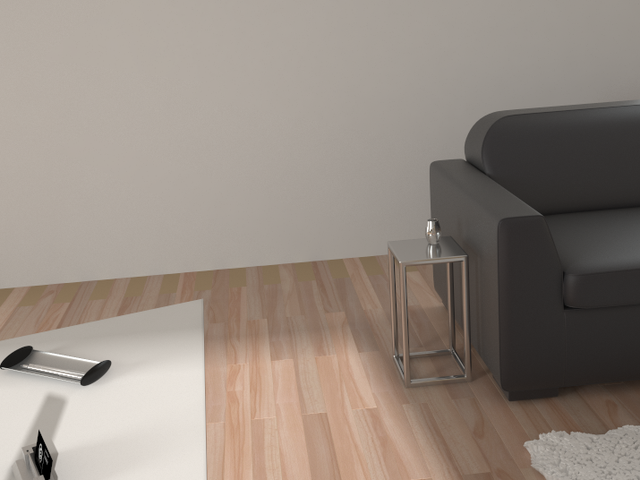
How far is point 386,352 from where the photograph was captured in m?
3.14

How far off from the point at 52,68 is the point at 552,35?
252 centimetres

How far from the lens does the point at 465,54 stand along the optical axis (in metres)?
3.96

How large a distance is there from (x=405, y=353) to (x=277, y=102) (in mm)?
1628

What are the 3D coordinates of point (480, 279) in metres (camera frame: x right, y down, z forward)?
(0.55, 0.13, 2.78)

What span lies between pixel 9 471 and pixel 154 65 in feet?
9.38

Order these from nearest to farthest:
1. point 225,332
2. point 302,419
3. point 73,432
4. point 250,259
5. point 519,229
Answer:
point 73,432 < point 519,229 < point 302,419 < point 225,332 < point 250,259

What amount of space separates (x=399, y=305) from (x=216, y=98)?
136 centimetres

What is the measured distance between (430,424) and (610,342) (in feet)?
2.13

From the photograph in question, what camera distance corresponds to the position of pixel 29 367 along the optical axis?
1569 mm

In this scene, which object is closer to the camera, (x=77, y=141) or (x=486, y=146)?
(x=486, y=146)

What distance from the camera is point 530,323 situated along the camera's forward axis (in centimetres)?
262

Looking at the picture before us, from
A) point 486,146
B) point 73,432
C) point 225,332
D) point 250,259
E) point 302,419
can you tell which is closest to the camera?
point 73,432

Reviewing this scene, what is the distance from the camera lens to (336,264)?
13.6ft

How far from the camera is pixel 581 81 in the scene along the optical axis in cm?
406

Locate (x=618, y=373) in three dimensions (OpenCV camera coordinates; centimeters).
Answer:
(98, 43, 271)

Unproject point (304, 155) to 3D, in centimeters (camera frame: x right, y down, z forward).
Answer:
(-8, -43, 403)

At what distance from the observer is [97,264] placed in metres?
4.09

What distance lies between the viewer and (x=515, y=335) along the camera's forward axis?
263 cm

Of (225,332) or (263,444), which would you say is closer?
(263,444)

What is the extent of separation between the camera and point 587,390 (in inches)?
110

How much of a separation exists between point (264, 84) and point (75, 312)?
4.67ft
